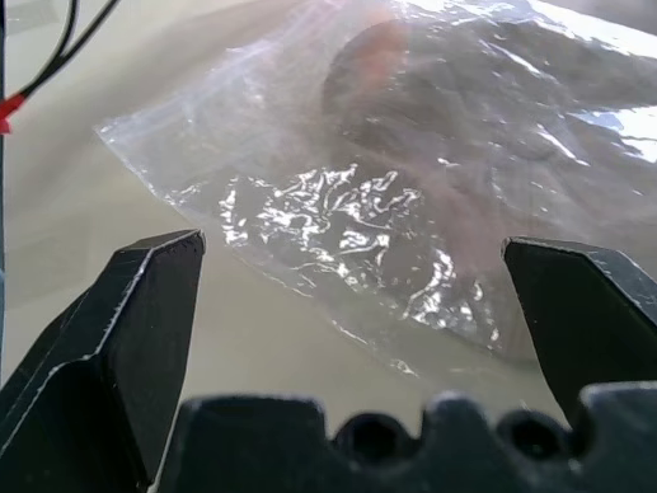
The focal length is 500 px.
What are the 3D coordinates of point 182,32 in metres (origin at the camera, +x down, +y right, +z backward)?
(-0.160, -0.109, -0.359)

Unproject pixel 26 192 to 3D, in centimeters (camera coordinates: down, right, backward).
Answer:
(-3.1, -17.3, -27.7)

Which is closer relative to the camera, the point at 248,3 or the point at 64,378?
the point at 64,378

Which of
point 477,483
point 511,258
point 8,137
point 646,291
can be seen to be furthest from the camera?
point 8,137

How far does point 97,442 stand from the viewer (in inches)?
2.39

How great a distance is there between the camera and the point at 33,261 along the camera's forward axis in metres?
0.25

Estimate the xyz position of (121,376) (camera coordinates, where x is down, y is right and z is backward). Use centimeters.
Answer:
(1.6, -2.5, -6.0)

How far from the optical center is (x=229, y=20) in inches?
14.53

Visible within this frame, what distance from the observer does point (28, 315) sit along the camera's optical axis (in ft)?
0.78

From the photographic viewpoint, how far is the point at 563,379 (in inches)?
3.23

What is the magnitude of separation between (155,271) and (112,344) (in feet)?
0.06

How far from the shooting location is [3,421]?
2.07 inches

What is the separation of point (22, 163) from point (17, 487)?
0.951 ft

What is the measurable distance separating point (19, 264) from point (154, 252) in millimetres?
222

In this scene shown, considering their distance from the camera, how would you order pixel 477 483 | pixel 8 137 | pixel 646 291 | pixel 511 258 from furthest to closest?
pixel 8 137, pixel 511 258, pixel 646 291, pixel 477 483

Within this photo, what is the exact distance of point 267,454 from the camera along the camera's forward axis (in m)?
0.05

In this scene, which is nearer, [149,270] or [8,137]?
[149,270]

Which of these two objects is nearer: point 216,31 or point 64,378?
point 64,378

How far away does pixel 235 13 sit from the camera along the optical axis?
1.237 ft

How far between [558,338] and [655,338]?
0.069 feet

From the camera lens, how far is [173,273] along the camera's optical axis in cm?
8.2
